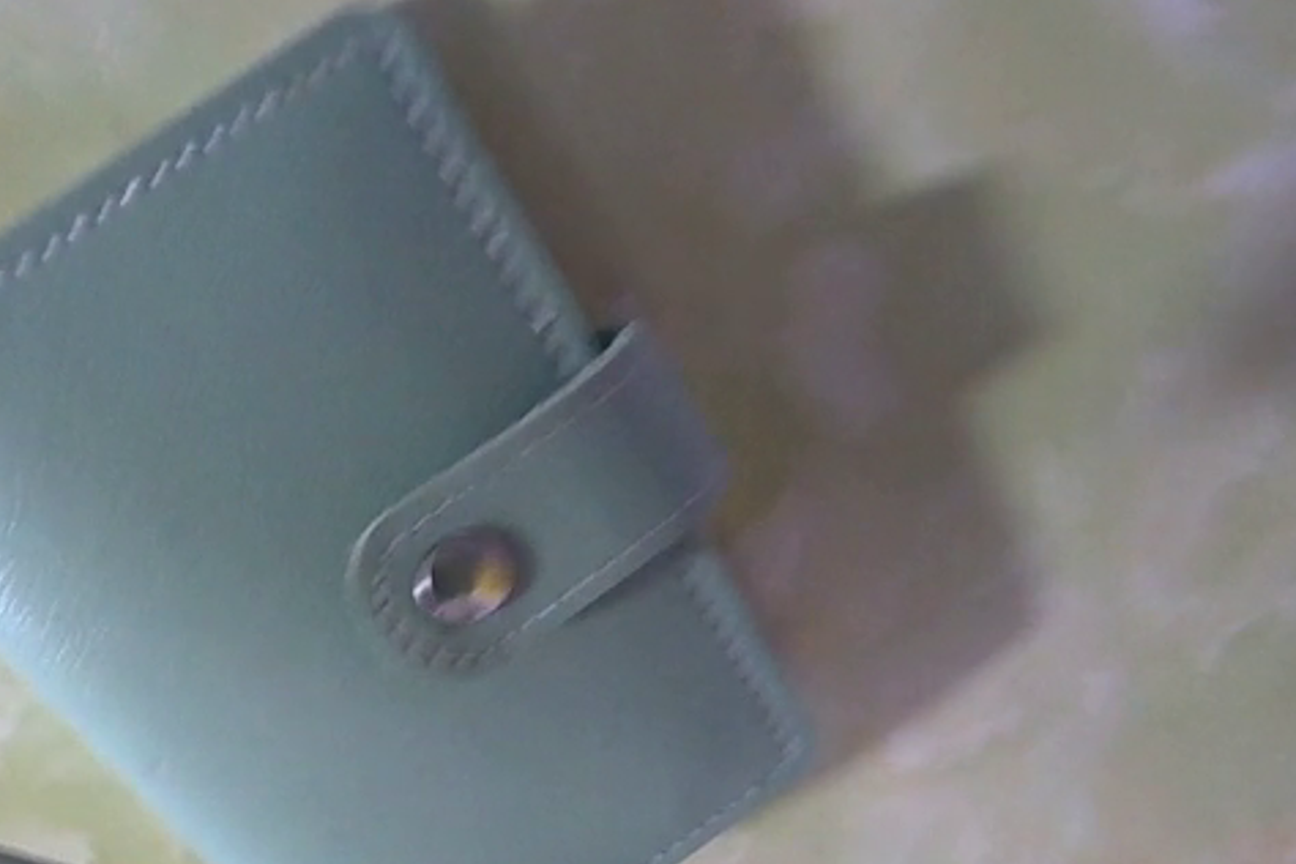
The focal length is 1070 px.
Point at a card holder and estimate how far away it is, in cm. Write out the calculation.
Location: (288, 561)
Opposite edges: (85, 736), (594, 340)
Apparent size = √((594 − 85)² + (736 − 340)²) = 645 px
True size ≈ 7.1 cm
Distance = focal length × true size / apparent size = 1070 × 7.1 / 645 = 11.8 cm
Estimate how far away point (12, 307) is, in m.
0.099
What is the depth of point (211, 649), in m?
0.114
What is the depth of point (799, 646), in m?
0.155
